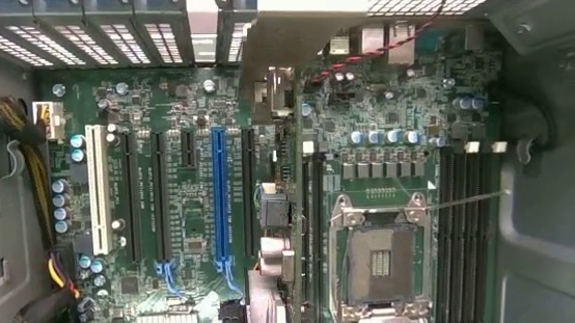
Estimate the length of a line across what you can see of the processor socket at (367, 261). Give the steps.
Physical size: about 7.7 cm
Endpoints: (327, 262), (428, 260)
Apparent size = sqrt((428 - 327)^2 + (262 - 260)^2) = 101 px
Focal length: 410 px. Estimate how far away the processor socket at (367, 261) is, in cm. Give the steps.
Depth = focal length * physical size / apparent size = 410 * 7.7 / 101 = 31.3 cm
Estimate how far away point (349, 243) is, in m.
0.294
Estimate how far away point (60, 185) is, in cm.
27.0
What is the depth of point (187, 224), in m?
0.287
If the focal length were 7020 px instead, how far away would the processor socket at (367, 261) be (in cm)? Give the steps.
Depth = focal length * physical size / apparent size = 7020 * 7.7 / 101 = 535.2 cm
